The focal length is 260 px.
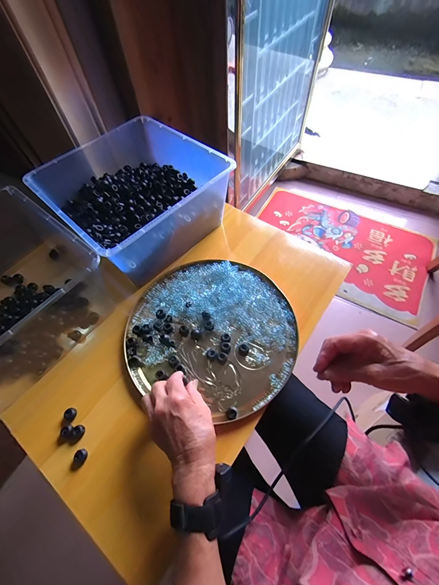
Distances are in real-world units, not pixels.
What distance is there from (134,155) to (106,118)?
9.2cm

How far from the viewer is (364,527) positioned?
32.5 cm

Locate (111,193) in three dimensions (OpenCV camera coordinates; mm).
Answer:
(-220, -202, 536)

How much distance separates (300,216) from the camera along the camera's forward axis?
51.09 inches

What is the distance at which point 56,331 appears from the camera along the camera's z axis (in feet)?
1.543

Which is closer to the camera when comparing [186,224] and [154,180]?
[186,224]

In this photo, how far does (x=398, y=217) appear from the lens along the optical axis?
1.290 meters

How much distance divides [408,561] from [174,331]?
0.392m

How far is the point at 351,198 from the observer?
1.362 m

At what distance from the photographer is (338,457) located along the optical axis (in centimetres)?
43.5

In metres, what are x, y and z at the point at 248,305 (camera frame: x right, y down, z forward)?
(0.054, 0.024, 0.483)

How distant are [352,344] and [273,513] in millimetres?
304

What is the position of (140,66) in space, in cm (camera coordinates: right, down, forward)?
(-16.7, -48.2, 55.8)

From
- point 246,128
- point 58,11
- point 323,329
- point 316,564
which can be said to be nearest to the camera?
point 316,564

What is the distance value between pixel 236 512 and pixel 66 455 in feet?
0.869

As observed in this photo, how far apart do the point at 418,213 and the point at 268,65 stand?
982mm

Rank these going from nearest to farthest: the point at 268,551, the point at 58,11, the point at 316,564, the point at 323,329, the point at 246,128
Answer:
1. the point at 316,564
2. the point at 268,551
3. the point at 58,11
4. the point at 246,128
5. the point at 323,329

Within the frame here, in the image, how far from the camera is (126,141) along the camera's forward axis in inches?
24.74

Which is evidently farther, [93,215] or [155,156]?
[155,156]

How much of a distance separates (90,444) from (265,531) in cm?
29.0

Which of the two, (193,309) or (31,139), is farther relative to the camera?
(31,139)

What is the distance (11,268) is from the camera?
1.833 ft

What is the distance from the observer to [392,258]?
1143 mm
